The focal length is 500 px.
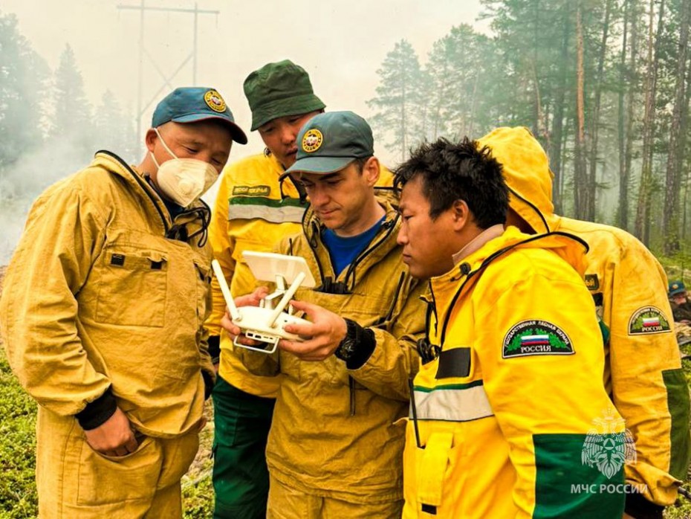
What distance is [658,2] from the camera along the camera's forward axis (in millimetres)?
19156

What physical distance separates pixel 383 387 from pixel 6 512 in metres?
3.73

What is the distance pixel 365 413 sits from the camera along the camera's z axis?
81.5 inches

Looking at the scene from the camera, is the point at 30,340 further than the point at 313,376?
No

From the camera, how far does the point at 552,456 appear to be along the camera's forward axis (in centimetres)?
130

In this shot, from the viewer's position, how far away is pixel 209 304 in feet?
8.44

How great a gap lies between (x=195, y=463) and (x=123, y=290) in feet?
12.3

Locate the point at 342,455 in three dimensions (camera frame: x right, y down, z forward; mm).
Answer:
(-13, 790, 2033)

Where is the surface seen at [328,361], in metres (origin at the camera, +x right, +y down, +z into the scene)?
(-0.07, 0.42, 2.08)

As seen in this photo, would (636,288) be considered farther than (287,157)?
No

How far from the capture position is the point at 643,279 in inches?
81.6

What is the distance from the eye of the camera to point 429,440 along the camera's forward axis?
1.58 metres

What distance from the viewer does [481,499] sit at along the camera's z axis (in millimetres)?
1485

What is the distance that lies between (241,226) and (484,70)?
26224 mm

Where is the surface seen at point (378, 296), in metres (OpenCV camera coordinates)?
(0.14, 0.15, 2.11)

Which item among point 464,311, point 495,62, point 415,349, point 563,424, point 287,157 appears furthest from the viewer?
point 495,62

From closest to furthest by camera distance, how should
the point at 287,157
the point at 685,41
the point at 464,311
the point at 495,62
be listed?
the point at 464,311, the point at 287,157, the point at 685,41, the point at 495,62

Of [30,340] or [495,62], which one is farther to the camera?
[495,62]

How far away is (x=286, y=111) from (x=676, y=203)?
749 inches

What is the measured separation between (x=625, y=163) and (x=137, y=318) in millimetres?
23452

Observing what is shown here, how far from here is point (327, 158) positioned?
2.10 metres

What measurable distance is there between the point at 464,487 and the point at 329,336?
62cm

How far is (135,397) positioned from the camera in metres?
1.97
